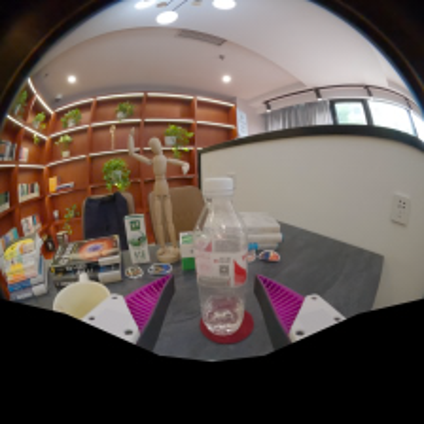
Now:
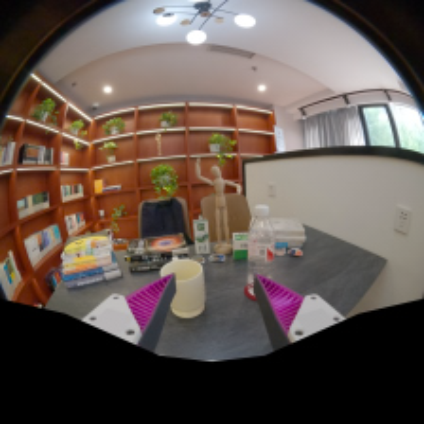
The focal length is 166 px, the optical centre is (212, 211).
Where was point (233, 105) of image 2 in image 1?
[194, 96]
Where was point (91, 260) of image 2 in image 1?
[21, 269]
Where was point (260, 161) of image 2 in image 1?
[218, 149]
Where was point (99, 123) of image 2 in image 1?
[58, 116]
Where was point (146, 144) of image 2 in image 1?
[100, 137]
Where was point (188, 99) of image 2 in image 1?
[147, 89]
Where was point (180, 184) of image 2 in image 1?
[133, 180]
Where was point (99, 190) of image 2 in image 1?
[53, 188]
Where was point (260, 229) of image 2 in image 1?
[219, 227]
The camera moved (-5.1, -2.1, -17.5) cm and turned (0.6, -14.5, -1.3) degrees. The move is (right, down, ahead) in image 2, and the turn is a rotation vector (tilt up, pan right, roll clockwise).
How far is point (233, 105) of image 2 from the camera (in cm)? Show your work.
Same point in image 1: (194, 96)
Lens distortion: too large to triangulate
Depth ~ 232.5 cm
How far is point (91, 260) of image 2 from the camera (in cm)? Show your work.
Same point in image 1: (21, 269)
Lens distortion: too large to triangulate
Depth ~ 42.5 cm
